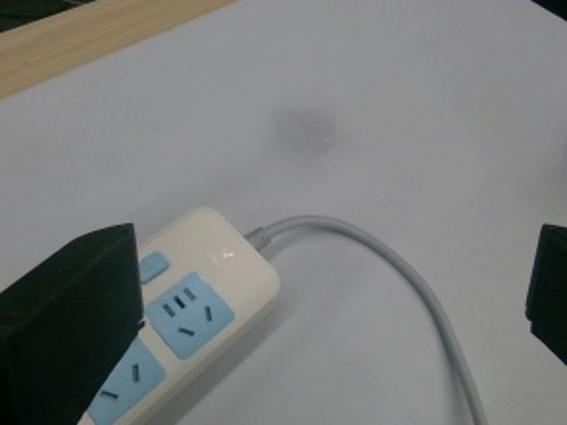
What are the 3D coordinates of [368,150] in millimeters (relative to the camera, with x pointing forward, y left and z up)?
(330, -67, 49)

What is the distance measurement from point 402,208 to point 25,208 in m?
0.251

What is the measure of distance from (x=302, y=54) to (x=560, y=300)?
1.134 feet

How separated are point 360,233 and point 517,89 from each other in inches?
10.10

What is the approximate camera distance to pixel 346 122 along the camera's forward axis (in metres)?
0.345

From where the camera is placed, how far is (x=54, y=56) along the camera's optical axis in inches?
14.29

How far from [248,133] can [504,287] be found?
21.4 centimetres

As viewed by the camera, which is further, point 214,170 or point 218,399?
point 214,170

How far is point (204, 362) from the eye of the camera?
206mm

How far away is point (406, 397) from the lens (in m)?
0.233

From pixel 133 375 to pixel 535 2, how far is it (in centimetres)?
63.4

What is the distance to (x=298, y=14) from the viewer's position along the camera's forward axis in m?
0.413

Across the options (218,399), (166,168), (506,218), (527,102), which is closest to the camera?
(218,399)

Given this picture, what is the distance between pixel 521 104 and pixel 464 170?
12.0 centimetres

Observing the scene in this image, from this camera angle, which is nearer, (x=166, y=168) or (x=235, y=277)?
(x=235, y=277)

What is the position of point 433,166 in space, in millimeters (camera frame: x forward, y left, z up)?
(332, -121, 37)

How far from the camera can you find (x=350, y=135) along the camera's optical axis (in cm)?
33.7

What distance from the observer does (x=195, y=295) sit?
0.218 meters

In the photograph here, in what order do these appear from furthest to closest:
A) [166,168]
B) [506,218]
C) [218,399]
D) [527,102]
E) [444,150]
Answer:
[527,102] → [444,150] → [506,218] → [166,168] → [218,399]

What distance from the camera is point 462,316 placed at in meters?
0.265

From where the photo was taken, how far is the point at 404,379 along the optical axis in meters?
0.238

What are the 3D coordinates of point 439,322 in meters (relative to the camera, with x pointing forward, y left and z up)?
(0.258, -0.097, -0.069)
